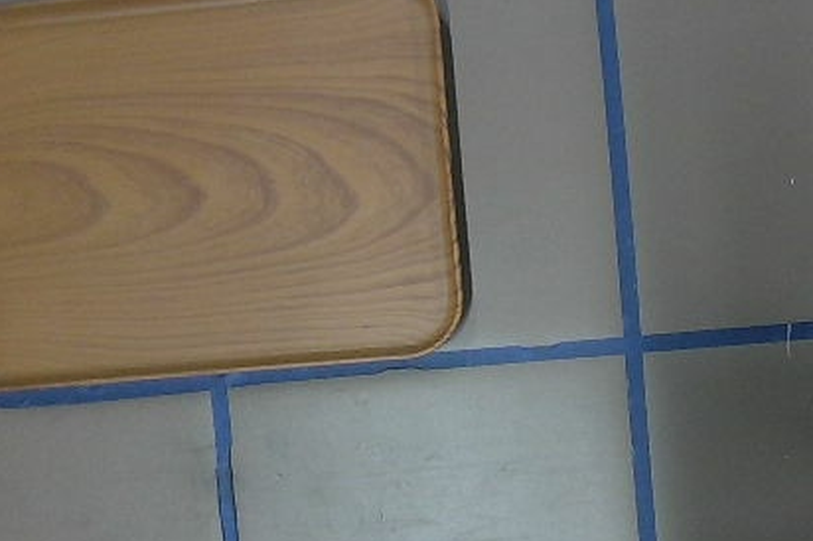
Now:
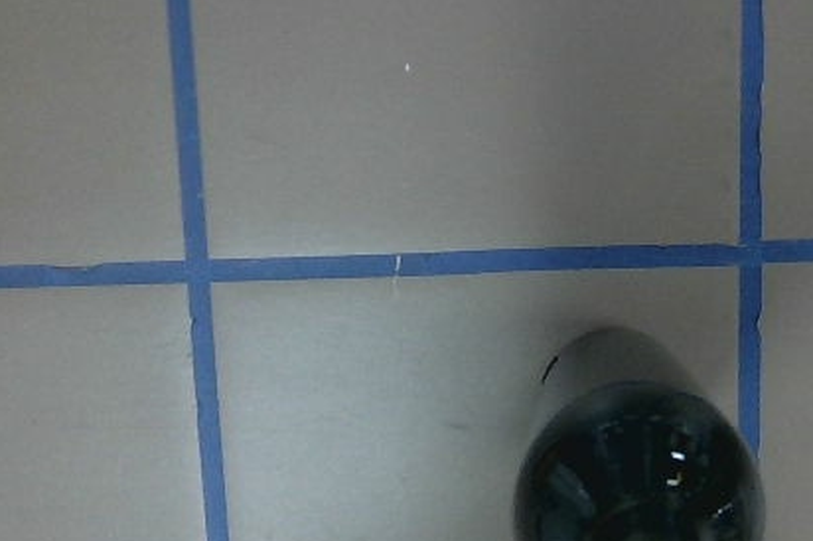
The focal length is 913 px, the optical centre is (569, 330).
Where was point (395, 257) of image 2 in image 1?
[787, 326]
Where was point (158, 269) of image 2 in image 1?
[603, 345]
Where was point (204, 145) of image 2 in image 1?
[639, 249]
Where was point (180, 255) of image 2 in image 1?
[620, 333]
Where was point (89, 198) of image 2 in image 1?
[552, 293]
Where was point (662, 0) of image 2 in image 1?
out of view
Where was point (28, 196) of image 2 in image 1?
[506, 294]
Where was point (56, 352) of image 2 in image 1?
[524, 413]
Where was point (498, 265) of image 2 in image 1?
out of view
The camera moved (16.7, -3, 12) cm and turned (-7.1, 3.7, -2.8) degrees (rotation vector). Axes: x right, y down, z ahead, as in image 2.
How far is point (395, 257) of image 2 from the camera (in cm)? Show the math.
In image 1: (787, 326)
Lens distortion: small
With the camera's turn undone = (787, 326) rotated by (7.1, -3.7, 2.8) degrees = (730, 222)
Parallax in x = 730 - 395 = 335 px
Pixels from centre = 730 - 569 = 161 px
Depth = (focal length * move right - pixels from centre * move ahead) / parallax = (913 * 16.7 - 161 * 12) / 335 = (15247.1 - 1932) / 335 = 13315.1 / 335 = 39.7 cm
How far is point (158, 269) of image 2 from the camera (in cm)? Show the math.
In image 1: (603, 345)
Lens distortion: small
With the camera's turn undone = (603, 345) rotated by (7.1, -3.7, 2.8) degrees = (546, 232)
Parallax in x = 546 - 158 = 388 px
Pixels from centre = 546 - 569 = -23 px
Depth = (focal length * move right - pixels from centre * move ahead) / parallax = (913 * 16.7 - (-23) * 12) / 388 = (15247.1 - (-276)) / 388 = 15523.1 / 388 = 40.0 cm
